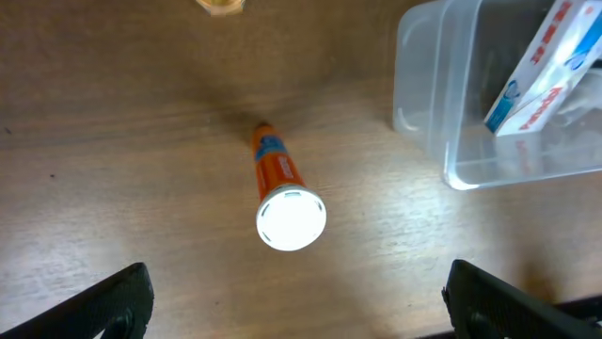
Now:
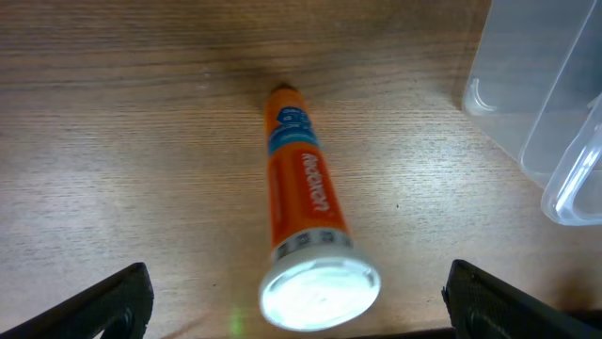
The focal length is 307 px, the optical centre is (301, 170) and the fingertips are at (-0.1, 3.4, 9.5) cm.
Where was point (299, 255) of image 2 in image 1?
[275, 192]
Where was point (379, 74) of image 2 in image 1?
[330, 111]
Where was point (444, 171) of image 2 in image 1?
[394, 181]
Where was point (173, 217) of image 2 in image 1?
[182, 238]
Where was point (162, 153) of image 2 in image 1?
[174, 182]
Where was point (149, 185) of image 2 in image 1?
[162, 210]
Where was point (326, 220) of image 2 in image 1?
[293, 180]
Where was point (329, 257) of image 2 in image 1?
[292, 190]
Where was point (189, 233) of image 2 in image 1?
[195, 251]
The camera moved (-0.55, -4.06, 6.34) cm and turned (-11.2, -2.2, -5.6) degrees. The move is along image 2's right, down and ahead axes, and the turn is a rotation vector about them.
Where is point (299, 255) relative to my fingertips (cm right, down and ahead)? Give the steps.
In image 1: (275, 192)
Lens distortion: small
Without the rotation = (275, 192) rotated by (11.2, 2.2, 5.6) degrees = (288, 130)
Parallax in y = 130 - 255 = -125 px
Pixels from centre = 130 - 170 = -40 px
Depth = (focal length * move down - pixels from centre * move ahead) / parallax = (307 * (-4.06) - (-40) * 6.34) / (-125) = (-1246.42 - (-253.6)) / (-125) = -992.82 / (-125) = 7.9 cm
Right of the camera = (x - centre x) * depth / focal length = (299 - 301) * 7.9 / 307 = -0.1 cm
Down from the camera = (y - centre y) * depth / focal length = (255 - 170) * 7.9 / 307 = 2.2 cm
From the fingertips = (right, down, depth) - fingertips = (-0.1, 2.2, 7.9) - (-0.1, 3.4, 9.5) = (0.0, -1.2, -1.6) cm
Is that point where the fingertips would close? maybe
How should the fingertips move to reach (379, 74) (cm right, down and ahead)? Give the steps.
In image 1: (330, 111)
Lens distortion: small
Without the rotation = (330, 111) rotated by (11.2, 2.2, 5.6) degrees = (353, 49)
Parallax in x = 353 - 379 = -26 px
Pixels from centre = 353 - 301 = 52 px
Depth = (focal length * move right - pixels from centre * move ahead) / parallax = (307 * (-0.55) - 52 * 6.34) / (-26) = (-168.85 - 329.68) / (-26) = -498.53 / (-26) = 19.2 cm
Right of the camera = (x - centre x) * depth / focal length = (379 - 301) * 19.2 / 307 = 4.9 cm
Down from the camera = (y - centre y) * depth / focal length = (74 - 170) * 19.2 / 307 = -6.0 cm
From the fingertips = (right, down, depth) - fingertips = (4.9, -6.0, 19.2) - (-0.1, 3.4, 9.5) = (5.0, -9.4, 9.7) cm
Is that point where the fingertips would close? no
